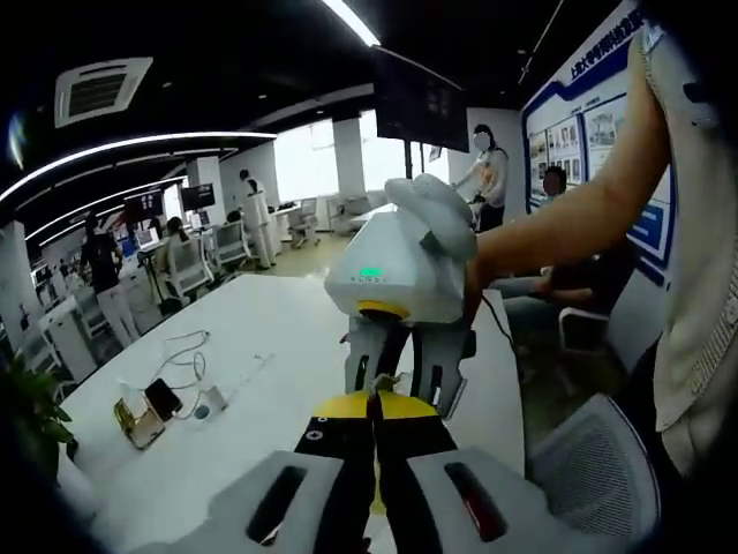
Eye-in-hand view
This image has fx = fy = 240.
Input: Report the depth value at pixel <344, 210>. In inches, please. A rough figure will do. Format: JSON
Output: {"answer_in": 192}
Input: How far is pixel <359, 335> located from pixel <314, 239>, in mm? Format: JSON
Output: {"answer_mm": 4818}
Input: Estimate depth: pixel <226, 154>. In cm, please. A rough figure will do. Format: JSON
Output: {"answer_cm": 526}
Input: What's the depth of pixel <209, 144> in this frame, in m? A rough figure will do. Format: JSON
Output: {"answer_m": 4.31}
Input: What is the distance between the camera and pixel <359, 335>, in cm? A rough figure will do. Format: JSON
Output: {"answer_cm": 17}
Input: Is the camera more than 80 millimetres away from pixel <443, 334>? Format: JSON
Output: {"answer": true}
